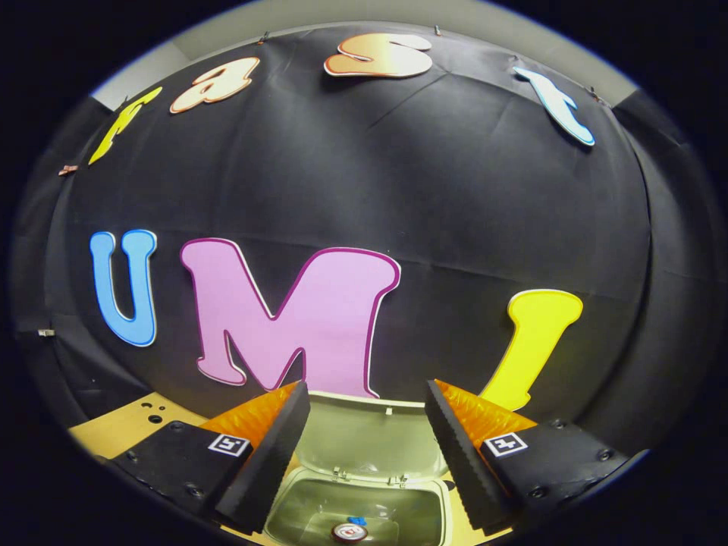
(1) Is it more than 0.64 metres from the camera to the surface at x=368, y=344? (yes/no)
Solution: no
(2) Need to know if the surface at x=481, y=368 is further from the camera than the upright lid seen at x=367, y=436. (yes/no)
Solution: yes
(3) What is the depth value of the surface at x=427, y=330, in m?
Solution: That's 0.313 metres.
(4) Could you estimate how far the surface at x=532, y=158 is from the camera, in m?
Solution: I'd say 0.265 metres.
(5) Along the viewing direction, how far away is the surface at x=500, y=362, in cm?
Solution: Its depth is about 31.3 centimetres.
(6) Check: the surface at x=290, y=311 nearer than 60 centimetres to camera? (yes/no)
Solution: yes
